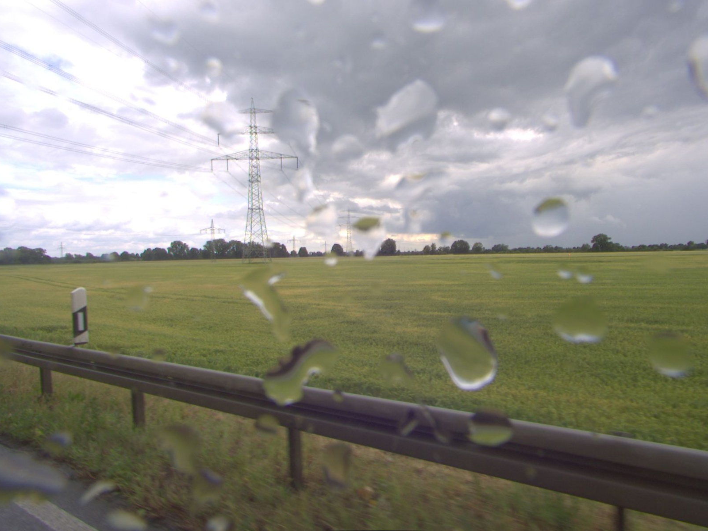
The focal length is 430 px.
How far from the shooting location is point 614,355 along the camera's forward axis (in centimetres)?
1210

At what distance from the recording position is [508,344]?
13.5m

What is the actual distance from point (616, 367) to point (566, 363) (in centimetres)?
116

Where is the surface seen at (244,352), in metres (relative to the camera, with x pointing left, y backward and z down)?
(3.10, -12.46, 2.38)

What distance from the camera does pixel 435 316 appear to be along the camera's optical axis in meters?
20.6

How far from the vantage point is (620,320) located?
60.5 ft

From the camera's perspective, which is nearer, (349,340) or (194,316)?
(349,340)

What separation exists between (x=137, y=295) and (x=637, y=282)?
144ft

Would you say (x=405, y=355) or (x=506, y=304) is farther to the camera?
(x=506, y=304)

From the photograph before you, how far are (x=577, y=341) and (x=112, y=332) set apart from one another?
16317mm

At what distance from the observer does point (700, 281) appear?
38.8 meters

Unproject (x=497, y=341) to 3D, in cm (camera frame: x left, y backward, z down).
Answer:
(-480, -1425, 243)

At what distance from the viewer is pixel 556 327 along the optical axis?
54.5 feet

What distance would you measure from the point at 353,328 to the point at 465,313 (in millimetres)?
6526

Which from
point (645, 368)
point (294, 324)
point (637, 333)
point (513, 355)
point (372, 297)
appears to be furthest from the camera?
point (372, 297)

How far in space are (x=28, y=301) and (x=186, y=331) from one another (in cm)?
2063

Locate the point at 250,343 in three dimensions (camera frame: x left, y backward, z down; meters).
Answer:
(3.35, -14.32, 2.44)

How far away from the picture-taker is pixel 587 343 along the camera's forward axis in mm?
13890

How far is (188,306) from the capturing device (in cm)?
2505

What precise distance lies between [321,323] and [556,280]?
3418cm

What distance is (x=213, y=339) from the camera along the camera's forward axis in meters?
14.9

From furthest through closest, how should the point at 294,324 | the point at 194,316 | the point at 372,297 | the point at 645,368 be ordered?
the point at 372,297 → the point at 194,316 → the point at 294,324 → the point at 645,368

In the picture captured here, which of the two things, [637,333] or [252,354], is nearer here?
[252,354]
